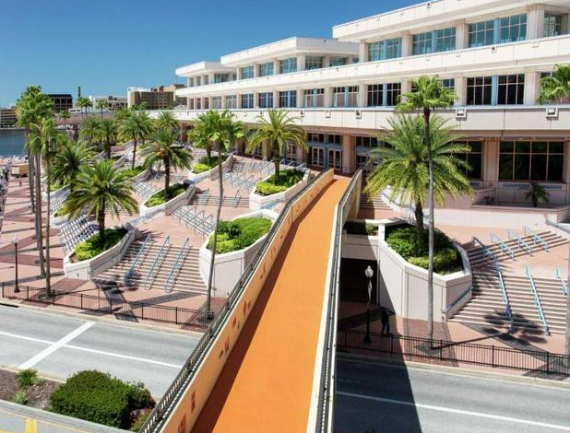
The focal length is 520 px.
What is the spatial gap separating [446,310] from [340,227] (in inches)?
331

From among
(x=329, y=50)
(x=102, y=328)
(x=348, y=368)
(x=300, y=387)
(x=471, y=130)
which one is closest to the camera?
(x=300, y=387)

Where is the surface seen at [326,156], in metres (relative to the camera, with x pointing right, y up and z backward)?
(4.63, 6.80, -58.45)

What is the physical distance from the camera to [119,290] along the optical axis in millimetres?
33238

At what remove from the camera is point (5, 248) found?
44.5 m

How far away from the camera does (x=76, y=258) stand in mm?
37030

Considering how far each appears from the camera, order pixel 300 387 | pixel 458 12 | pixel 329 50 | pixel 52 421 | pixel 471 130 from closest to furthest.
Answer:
pixel 300 387 → pixel 52 421 → pixel 471 130 → pixel 458 12 → pixel 329 50

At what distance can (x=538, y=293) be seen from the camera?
28.4 metres

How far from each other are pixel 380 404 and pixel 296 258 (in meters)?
6.69

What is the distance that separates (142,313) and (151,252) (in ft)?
27.1

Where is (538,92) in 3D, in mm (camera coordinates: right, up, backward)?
(18168, 8906, -36444)

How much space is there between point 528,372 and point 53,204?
52.1 metres

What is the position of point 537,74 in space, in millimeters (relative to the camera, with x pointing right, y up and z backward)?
(18161, 10264, -36548)

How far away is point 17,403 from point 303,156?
4676 cm

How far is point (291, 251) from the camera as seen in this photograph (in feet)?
75.9

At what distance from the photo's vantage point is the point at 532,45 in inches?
1390

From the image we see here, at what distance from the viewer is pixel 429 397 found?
2061cm

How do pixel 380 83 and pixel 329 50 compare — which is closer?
pixel 380 83

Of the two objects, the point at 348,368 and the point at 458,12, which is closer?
the point at 348,368

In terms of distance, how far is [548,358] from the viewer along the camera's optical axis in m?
23.0

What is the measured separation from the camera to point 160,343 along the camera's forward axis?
26.2 metres

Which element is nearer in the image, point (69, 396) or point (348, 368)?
point (69, 396)

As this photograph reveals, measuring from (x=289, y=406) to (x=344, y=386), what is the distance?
10030mm
